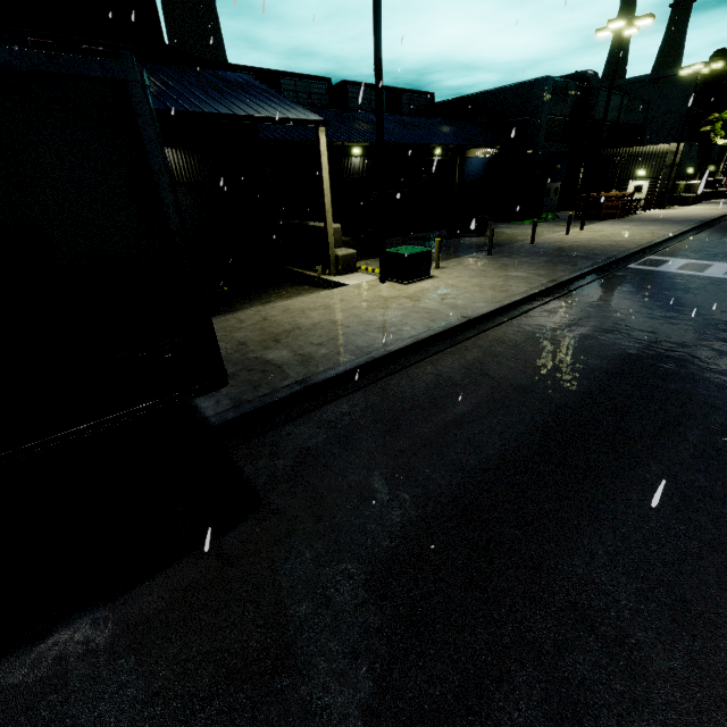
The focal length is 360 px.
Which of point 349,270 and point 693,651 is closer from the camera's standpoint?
point 693,651

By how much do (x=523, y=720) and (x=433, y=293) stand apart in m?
10.5

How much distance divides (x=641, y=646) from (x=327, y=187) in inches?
594

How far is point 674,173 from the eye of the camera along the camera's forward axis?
3006 centimetres

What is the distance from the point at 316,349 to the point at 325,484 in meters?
3.95

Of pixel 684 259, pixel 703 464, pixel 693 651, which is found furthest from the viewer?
pixel 684 259

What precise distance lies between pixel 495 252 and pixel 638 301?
7677mm

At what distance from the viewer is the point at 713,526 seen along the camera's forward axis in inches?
160

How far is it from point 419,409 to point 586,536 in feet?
9.90

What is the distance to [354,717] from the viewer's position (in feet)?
9.07

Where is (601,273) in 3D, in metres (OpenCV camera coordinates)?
(9.12, -3.46, 13.94)

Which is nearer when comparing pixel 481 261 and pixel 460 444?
pixel 460 444

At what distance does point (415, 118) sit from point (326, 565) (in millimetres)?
34600

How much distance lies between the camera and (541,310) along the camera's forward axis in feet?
35.1

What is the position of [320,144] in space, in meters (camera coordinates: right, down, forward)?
(-1.59, -8.18, 13.60)

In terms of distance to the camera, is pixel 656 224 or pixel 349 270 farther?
pixel 656 224

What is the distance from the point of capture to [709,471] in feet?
15.7

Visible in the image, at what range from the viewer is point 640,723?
2662 mm

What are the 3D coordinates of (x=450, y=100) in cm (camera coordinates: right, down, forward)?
(830, -2512, 3472)

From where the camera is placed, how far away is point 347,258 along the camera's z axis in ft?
51.4

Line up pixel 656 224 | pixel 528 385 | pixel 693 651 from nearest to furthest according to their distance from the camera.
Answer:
pixel 693 651, pixel 528 385, pixel 656 224

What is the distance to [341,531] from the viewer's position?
4250mm

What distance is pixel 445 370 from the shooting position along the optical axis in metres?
7.65
